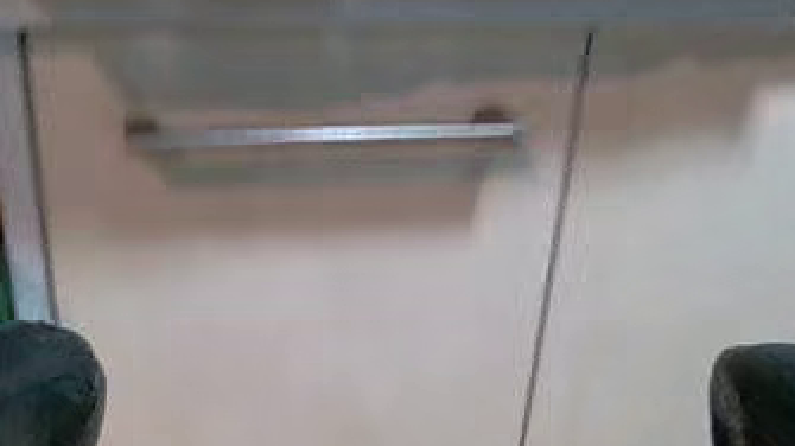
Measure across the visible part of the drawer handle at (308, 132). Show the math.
Actual span ~ 20.7 cm
Edge pixels: (126, 135), (523, 130)
Span in the image = sqrt((523 - 126)**2 + (135 - 130)**2) = 397 px
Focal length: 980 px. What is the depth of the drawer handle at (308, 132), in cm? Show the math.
Depth = focal length * actual span / span in the image = 980 * 20.7 / 397 = 51.1 cm
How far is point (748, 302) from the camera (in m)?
0.632
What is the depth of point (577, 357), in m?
0.628
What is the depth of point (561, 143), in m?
0.549
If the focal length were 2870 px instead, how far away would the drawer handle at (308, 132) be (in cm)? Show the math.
Depth = focal length * actual span / span in the image = 2870 * 20.7 / 397 = 149.6 cm
